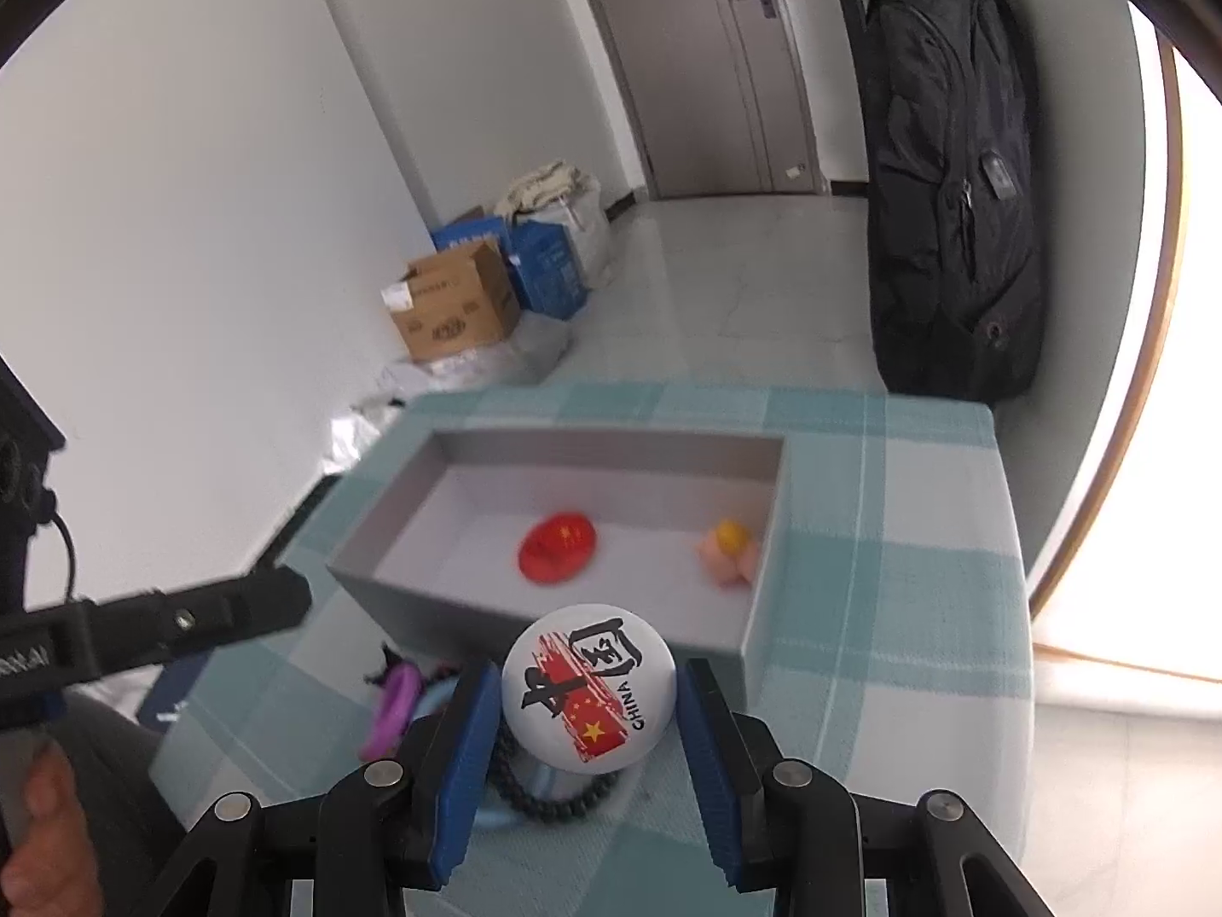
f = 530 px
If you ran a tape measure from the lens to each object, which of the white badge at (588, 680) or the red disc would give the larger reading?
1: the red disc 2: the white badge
1
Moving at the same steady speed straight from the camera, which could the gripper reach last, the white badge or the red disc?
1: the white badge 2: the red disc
2
